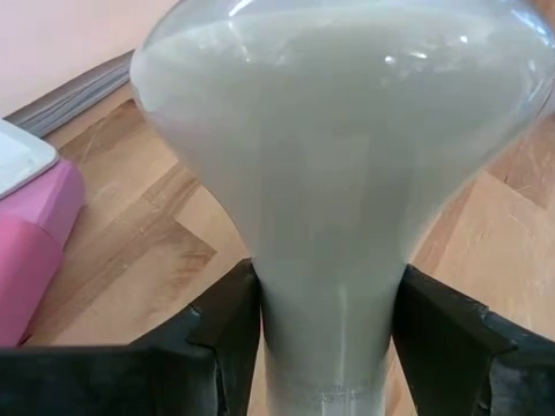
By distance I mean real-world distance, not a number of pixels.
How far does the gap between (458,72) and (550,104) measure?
271 millimetres

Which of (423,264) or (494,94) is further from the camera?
(423,264)

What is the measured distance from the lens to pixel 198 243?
161 millimetres

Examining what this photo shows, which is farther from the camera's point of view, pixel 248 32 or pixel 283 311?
pixel 283 311

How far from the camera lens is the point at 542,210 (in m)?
0.215

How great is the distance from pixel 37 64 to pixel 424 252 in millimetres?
200

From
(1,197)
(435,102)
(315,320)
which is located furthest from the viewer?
(1,197)

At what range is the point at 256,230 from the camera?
0.077 meters

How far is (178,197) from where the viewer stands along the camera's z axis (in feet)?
0.557

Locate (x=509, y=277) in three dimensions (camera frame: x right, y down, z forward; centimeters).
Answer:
(11.8, 3.6, 18.8)

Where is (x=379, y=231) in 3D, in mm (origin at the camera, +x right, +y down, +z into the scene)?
(20, 5, 72)

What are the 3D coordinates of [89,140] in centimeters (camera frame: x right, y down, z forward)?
(-8.7, -3.1, 17.4)

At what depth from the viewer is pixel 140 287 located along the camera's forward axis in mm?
148

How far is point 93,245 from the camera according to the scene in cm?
15.2

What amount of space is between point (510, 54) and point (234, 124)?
47 millimetres

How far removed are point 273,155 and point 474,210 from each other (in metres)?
0.176

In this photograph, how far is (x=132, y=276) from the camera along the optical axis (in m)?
0.149

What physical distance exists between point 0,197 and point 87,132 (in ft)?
0.211

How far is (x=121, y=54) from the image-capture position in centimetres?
18.0

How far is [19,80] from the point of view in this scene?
0.160 meters

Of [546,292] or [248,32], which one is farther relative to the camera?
[546,292]

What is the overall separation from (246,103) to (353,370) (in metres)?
0.064

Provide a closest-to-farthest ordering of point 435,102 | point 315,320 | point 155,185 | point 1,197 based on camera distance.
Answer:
point 435,102, point 315,320, point 1,197, point 155,185
